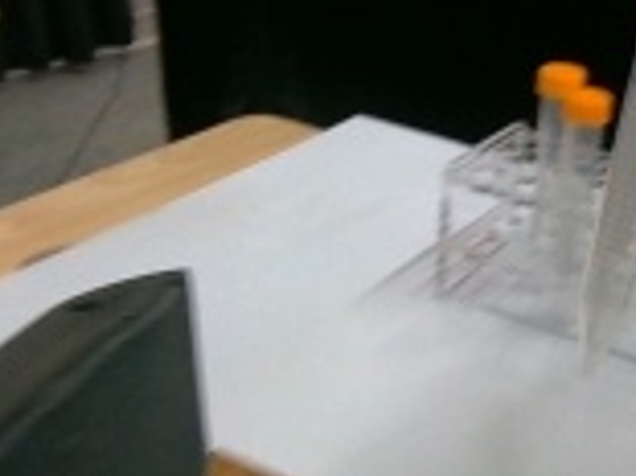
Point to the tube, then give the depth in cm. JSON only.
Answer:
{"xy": [633, 153], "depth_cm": 21.2}

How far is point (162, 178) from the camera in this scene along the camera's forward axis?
632 millimetres

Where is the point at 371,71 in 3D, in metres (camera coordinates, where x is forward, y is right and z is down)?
(1.425, 0.088, -0.260)

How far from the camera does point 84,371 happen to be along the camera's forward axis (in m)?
0.075

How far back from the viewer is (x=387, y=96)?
1.415 meters

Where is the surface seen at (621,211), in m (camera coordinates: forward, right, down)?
(0.218, 0.077, -0.007)

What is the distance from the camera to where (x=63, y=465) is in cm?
7.2

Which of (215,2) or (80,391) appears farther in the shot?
(215,2)

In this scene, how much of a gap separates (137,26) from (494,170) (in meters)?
2.537

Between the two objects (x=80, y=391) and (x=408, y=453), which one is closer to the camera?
(x=80, y=391)

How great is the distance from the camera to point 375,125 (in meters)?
0.669

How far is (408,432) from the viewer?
36.7 centimetres

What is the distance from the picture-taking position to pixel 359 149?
0.628m

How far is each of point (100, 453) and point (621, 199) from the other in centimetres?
17.1

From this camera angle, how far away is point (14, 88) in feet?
8.213

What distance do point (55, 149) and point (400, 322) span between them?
186.4cm

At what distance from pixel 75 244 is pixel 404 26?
0.913 metres

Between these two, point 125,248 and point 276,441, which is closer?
point 276,441
